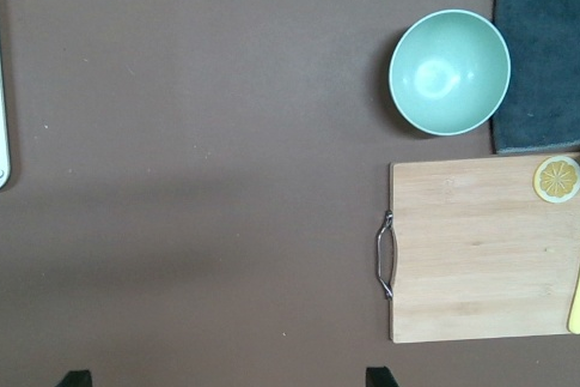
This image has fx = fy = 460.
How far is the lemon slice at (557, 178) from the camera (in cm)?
55.8
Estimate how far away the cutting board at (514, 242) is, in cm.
60.5
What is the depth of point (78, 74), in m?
0.550
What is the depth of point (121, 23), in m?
0.540
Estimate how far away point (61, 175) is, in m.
0.572
